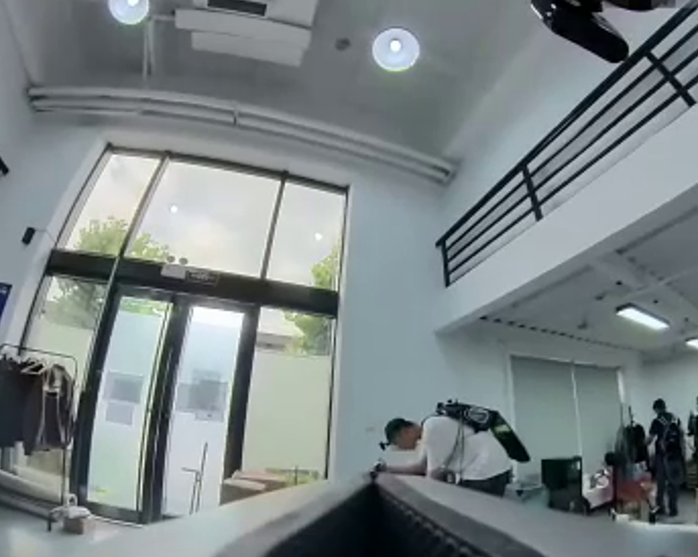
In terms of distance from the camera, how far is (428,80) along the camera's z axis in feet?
13.21

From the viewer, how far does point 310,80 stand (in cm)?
418.9

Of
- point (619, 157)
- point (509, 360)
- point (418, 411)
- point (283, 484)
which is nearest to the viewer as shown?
point (619, 157)

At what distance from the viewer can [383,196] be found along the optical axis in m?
4.28

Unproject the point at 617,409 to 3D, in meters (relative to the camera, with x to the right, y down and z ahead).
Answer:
(4.972, 2.296, 4.128)

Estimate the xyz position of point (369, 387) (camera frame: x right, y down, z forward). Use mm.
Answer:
(210, 1158, 3108)

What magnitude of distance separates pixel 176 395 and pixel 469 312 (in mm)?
3141

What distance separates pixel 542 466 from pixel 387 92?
5.68 m

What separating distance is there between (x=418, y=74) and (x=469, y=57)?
2.415ft

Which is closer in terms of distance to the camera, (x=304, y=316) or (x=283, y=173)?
(x=304, y=316)

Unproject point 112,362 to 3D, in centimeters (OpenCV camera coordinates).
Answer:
(-249.4, 80.8, 272.3)

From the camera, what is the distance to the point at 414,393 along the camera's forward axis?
3.20m

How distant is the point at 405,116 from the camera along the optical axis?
15.052 ft

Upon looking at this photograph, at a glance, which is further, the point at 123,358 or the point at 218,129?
the point at 218,129

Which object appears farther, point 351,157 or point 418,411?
point 351,157

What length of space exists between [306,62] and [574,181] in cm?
375.0

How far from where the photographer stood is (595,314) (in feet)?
10.64

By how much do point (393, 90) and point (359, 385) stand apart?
4133 mm

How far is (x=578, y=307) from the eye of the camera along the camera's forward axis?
315.8cm

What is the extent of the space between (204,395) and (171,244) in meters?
1.80

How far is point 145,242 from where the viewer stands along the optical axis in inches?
131.79

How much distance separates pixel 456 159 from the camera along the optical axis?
4253 mm

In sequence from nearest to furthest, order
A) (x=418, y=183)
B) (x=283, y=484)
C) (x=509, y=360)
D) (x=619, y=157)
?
1. (x=619, y=157)
2. (x=283, y=484)
3. (x=509, y=360)
4. (x=418, y=183)
